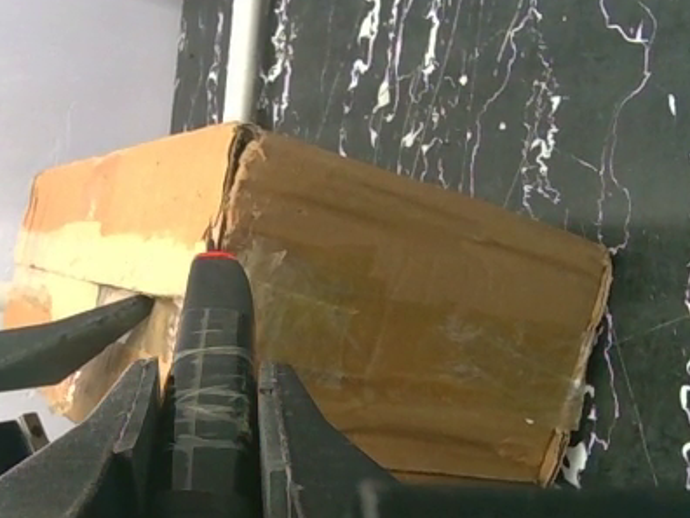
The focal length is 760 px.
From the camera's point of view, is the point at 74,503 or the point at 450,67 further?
the point at 450,67

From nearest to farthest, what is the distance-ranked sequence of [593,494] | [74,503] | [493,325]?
[593,494] < [74,503] < [493,325]

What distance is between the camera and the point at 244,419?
10.8 cm

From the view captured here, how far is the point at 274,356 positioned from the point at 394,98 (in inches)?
11.96

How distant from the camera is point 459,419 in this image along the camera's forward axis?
12.70 inches

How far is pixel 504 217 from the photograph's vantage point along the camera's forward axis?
0.33 metres

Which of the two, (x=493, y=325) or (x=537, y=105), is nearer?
(x=493, y=325)

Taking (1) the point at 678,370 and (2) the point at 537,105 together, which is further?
(2) the point at 537,105

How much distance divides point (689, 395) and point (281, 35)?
47.1 cm

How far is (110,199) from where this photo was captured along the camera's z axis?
1.167 feet

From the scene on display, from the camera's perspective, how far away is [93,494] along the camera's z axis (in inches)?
3.02

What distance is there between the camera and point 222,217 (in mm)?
255

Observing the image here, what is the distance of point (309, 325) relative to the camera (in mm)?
276

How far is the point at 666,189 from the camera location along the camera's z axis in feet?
1.18

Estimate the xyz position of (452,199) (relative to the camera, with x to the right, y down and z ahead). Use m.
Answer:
(0.041, -0.023, 0.309)

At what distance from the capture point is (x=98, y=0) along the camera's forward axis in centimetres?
88.4

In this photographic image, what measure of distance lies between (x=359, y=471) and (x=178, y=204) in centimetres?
21.4

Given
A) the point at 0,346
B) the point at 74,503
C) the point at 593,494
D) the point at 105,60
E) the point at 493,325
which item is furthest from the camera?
the point at 105,60

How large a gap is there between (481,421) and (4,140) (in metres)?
0.70

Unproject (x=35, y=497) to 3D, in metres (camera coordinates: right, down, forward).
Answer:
(-0.033, 0.026, 0.076)

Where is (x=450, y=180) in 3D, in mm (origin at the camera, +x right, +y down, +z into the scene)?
(63, -47, 476)

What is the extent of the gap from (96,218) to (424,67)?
0.813ft

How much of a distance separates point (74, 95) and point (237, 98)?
293 mm
